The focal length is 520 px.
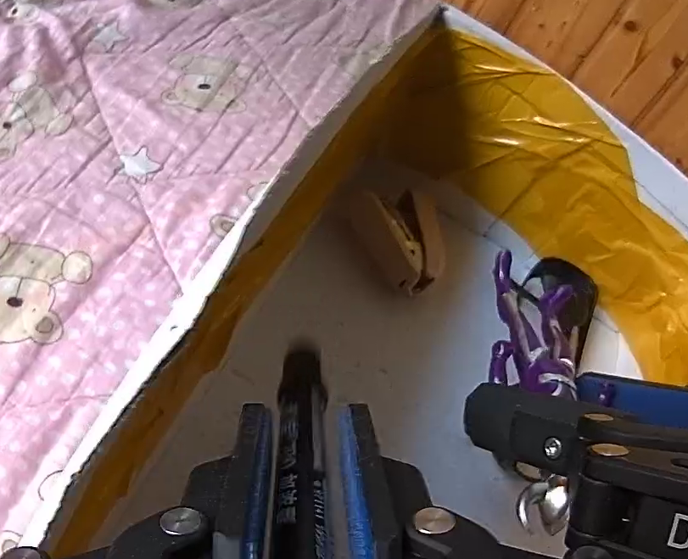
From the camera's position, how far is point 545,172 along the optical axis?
275 mm

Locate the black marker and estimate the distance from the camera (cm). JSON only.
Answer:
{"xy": [299, 511], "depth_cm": 10.2}

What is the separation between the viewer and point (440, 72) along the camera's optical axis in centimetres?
25.8

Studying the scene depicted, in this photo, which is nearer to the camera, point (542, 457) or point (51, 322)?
point (542, 457)

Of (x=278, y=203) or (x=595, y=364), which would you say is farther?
(x=595, y=364)

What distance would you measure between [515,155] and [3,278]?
0.27 metres

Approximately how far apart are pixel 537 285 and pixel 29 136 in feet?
1.00

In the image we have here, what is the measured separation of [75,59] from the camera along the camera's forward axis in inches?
11.21

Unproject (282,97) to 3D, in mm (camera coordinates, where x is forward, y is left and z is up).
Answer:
(331, 40, 121)

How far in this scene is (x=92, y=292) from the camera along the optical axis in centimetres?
21.9

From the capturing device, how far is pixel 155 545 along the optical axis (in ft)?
0.23

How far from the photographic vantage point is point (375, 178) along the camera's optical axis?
299mm

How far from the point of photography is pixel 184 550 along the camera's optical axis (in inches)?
2.79

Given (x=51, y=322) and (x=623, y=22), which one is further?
(x=623, y=22)

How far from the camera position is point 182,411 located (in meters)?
0.20

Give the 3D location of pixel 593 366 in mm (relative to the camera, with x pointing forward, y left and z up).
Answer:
(303, -159, -54)

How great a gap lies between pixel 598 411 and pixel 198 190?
224mm

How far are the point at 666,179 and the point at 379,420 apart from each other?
19.8cm
